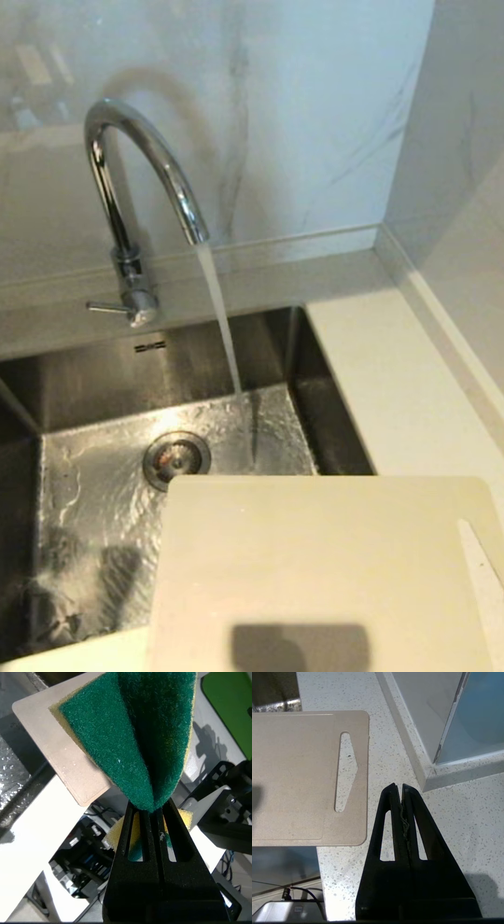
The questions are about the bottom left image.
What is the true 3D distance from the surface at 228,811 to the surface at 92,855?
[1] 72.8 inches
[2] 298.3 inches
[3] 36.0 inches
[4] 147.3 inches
[3] 36.0 inches
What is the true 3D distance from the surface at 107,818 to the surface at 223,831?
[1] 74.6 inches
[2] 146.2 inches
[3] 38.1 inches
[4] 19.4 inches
[3] 38.1 inches
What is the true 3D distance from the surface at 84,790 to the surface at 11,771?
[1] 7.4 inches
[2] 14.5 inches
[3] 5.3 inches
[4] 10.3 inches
[4] 10.3 inches
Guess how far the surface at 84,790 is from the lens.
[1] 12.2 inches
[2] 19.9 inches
[2] 19.9 inches
